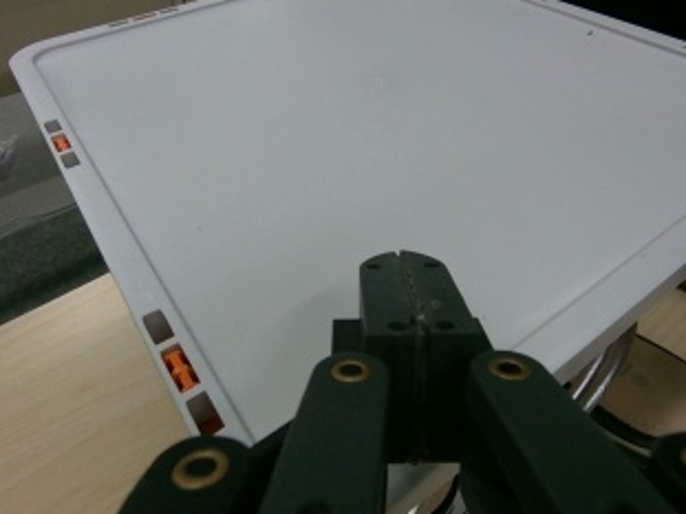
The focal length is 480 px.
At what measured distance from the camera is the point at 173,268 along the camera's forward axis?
12.8 centimetres

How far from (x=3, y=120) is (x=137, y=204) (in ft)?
6.909

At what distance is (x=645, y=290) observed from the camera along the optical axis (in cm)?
11.0

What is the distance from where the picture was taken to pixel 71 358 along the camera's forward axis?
31.1cm

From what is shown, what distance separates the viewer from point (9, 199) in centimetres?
147.4

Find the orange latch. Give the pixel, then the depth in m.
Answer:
(179, 367), 0.104 m

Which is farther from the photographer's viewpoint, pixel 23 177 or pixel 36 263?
pixel 23 177

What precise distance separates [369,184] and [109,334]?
0.819ft

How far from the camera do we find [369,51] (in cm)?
21.5

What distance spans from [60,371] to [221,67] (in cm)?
22.0

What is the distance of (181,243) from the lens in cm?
13.4

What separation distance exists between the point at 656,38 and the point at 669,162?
0.095 meters

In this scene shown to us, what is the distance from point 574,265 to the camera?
4.75 inches

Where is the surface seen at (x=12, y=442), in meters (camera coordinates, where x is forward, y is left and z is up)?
(0.273, 0.186, -0.104)

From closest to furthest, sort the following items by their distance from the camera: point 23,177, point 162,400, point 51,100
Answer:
point 51,100, point 162,400, point 23,177

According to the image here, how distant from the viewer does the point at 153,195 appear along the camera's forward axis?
150 millimetres

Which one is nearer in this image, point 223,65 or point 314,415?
point 314,415

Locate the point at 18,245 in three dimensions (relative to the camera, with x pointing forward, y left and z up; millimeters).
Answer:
(1330, 883, 30)
